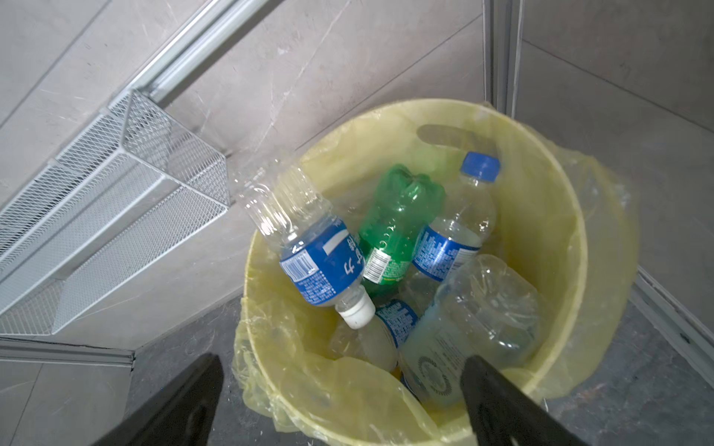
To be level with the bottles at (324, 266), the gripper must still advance 10 cm.
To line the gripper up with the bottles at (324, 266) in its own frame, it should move 1 cm left and 3 cm down.
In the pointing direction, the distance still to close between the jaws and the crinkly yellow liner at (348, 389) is 4 cm.
